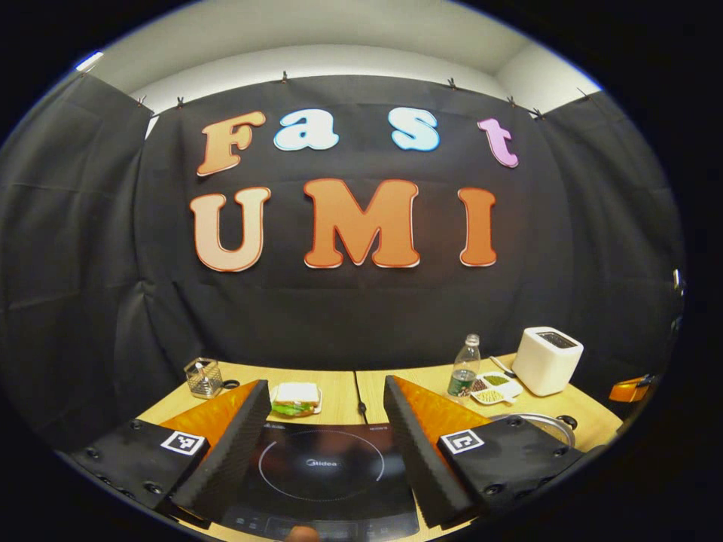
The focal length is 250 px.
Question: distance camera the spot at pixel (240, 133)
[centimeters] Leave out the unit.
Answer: 68.7

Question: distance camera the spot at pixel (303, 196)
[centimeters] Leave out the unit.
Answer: 69.6

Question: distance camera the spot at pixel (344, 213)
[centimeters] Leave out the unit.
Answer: 70.8

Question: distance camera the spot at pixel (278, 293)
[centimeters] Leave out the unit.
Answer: 72.5

